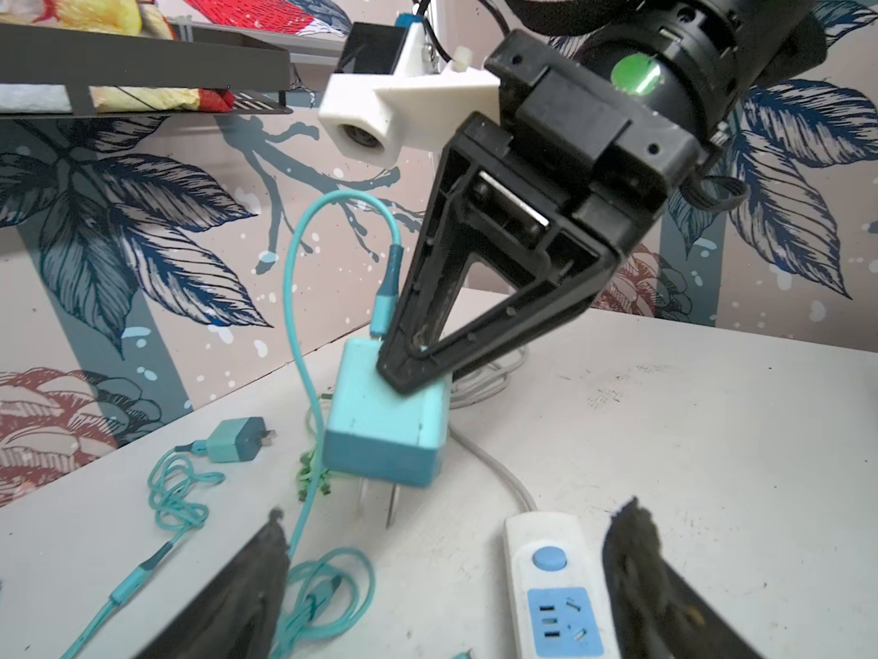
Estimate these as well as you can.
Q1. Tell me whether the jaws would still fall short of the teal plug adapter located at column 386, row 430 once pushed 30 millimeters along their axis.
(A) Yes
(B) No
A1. A

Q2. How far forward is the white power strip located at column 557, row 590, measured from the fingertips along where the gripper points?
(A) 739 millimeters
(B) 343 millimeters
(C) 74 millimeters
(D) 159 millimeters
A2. C

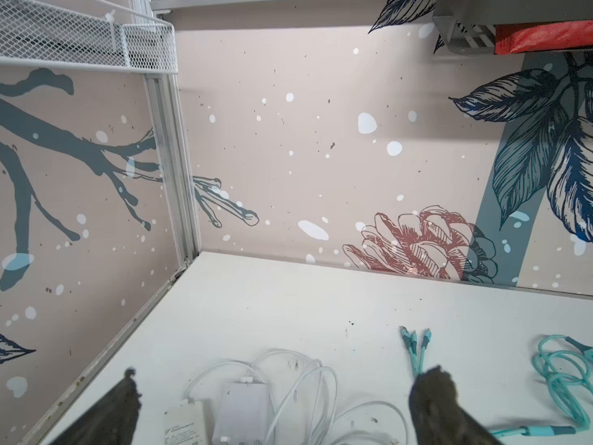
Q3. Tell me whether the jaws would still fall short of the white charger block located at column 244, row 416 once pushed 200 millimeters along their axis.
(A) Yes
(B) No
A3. B

